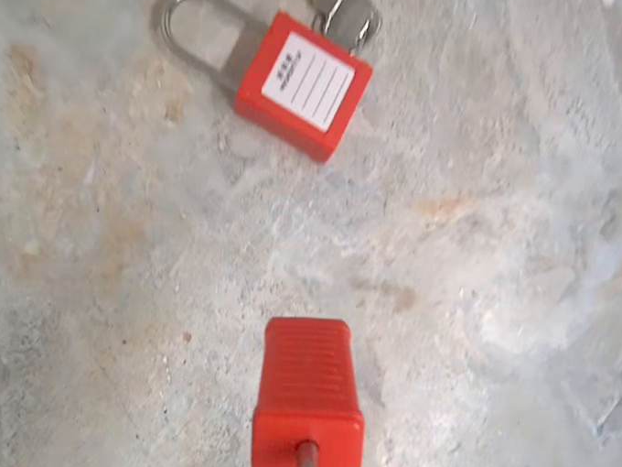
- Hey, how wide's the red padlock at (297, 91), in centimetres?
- 4.0 cm.
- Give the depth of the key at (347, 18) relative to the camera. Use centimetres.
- 27.0 cm.
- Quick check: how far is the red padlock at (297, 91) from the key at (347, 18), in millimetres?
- 48 mm.
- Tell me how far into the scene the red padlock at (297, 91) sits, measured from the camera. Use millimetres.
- 247 mm.
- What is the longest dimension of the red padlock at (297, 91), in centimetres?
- 9.3 cm.
